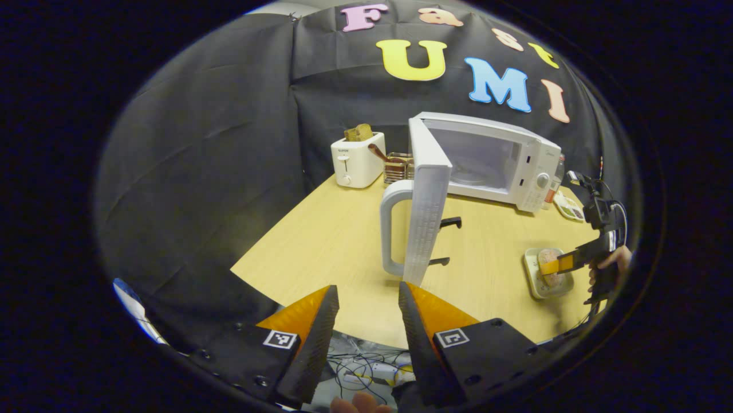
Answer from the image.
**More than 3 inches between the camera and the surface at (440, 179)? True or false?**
True.

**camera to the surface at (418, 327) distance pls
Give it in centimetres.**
7.9 centimetres.

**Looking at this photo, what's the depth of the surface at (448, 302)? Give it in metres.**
0.295 metres.

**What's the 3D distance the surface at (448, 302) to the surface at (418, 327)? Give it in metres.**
0.289 metres.

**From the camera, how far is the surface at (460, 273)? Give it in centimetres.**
34.1 centimetres.

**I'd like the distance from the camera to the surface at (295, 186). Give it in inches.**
41.0 inches.

